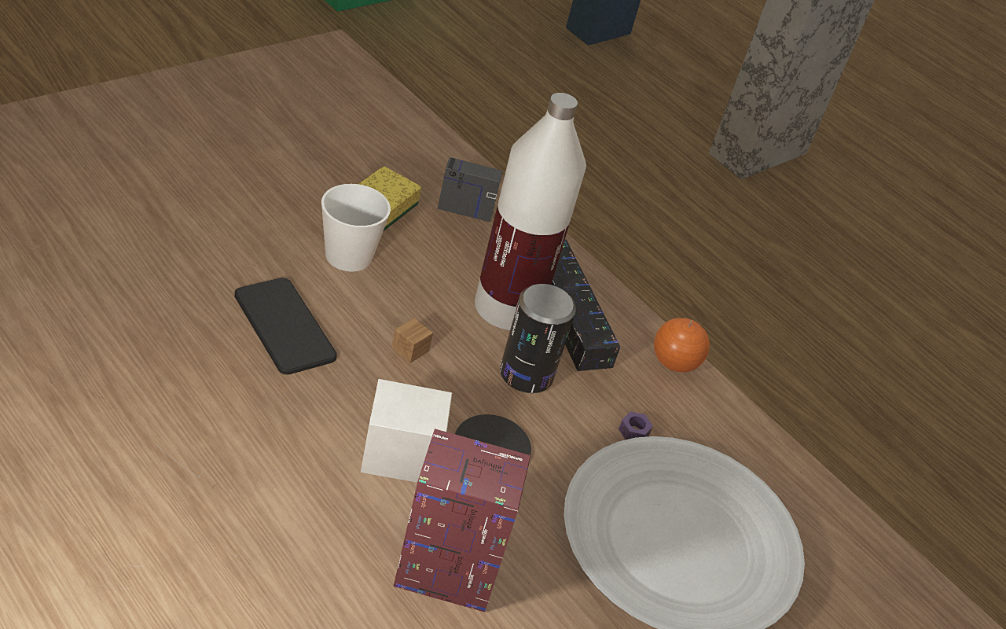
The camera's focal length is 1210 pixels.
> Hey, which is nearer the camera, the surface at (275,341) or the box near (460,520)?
The box near (460,520).
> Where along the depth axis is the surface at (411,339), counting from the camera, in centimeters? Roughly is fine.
Approx. 142cm.
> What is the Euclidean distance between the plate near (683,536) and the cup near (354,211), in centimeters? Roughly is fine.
Approx. 58cm.
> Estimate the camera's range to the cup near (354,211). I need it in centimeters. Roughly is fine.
Approx. 154cm.
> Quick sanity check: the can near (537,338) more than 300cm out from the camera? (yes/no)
No.
